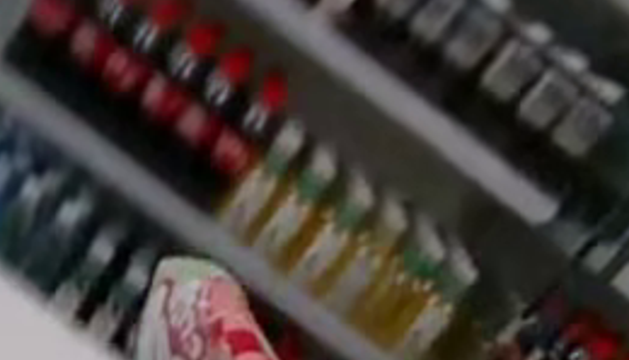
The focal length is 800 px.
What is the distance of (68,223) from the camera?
4.169 feet

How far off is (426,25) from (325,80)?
31.8 cm

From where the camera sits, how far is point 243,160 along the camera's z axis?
127.7 centimetres

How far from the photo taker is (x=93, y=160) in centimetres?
123.4

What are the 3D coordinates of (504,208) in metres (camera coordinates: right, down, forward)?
(0.341, 0.056, 1.517)

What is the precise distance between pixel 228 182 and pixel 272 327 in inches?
12.14

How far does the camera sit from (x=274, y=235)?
4.263 ft

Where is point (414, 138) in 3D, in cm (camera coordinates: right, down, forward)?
(18.5, -7.6, 157.3)

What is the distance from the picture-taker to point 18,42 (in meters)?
1.248

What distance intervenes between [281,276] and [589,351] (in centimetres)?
53.3

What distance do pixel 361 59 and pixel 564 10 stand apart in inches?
18.96

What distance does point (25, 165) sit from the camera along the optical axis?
4.503 feet

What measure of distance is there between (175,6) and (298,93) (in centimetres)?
33.3

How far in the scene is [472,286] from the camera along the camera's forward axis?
138.7 centimetres

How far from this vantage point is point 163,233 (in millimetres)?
1503

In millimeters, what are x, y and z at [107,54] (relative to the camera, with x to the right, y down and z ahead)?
(-325, -196, 1235)

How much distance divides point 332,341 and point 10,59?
0.692 metres

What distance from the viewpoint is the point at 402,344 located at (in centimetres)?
134.0
